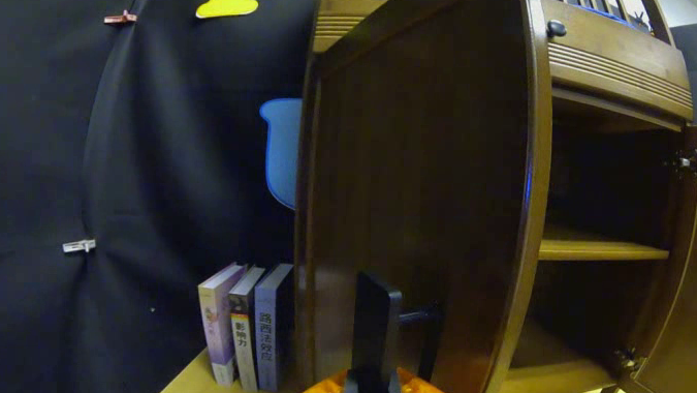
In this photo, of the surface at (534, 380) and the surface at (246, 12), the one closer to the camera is the surface at (534, 380).
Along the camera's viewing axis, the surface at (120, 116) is twenty-eight inches out.
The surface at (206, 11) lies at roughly twenty-eight inches from the camera.
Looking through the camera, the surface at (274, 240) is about thirty-one inches away.
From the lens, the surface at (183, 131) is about twenty-nine inches away.
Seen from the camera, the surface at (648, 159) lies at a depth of fourteen inches.
